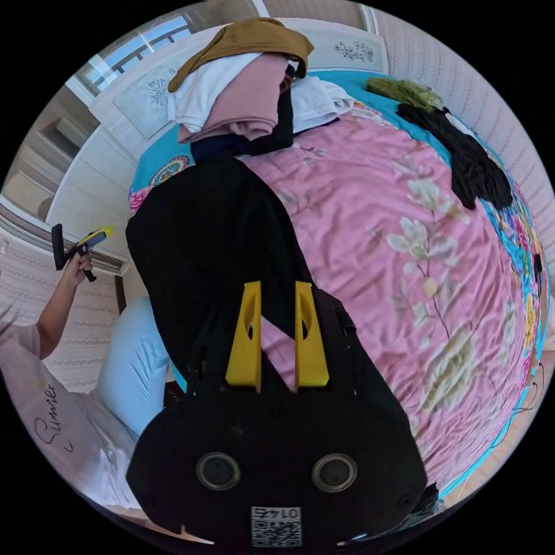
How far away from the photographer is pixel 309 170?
0.260m

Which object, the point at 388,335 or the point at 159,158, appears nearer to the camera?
the point at 388,335

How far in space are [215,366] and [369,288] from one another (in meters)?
0.220

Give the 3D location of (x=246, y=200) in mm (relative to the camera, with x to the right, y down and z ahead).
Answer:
(-50, -145, 260)

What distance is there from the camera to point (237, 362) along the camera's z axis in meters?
0.066

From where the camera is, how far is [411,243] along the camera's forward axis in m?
0.206

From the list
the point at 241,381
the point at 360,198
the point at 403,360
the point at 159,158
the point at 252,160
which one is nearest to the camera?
the point at 241,381

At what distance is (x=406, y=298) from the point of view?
197 millimetres

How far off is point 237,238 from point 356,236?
0.188m

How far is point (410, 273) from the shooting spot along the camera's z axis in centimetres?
20.1

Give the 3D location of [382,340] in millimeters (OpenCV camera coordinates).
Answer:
(157, 83, 199)

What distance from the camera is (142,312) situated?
329mm

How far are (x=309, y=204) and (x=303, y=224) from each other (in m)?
0.041

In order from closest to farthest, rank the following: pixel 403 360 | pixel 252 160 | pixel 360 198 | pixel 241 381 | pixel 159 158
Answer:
pixel 241 381
pixel 403 360
pixel 360 198
pixel 252 160
pixel 159 158

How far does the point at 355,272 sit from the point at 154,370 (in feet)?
1.617

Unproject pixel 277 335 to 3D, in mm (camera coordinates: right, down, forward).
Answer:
(3, 73, 224)

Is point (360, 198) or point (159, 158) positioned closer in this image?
point (360, 198)

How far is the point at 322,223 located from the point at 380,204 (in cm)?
11.4

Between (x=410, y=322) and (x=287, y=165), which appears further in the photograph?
(x=287, y=165)

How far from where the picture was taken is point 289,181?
264mm

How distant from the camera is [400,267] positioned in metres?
0.205

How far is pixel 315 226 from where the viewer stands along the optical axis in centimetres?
23.6

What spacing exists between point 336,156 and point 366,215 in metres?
0.148
